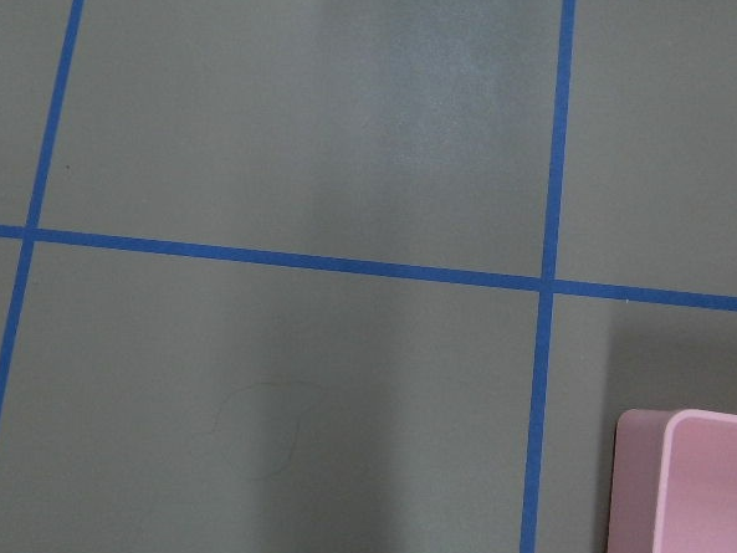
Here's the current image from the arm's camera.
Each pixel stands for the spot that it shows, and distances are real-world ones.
Between the point at <342, 470> and the point at <36, 153>, the distance is 34.8 cm.
Along the camera's viewing axis, the point at <342, 470> is 41.3 cm out.
The point at <338, 178> and the point at <143, 154> are 15.8 cm apart.
The scene depth at the point at <338, 178> is 44.0 cm.
The point at <36, 153> appears at a camera distance of 46.4 cm.
The z-distance from the camera to the point at <143, 154> is 45.6 cm.
Looking through the camera, the point at <392, 10> is about 45.4 cm away.
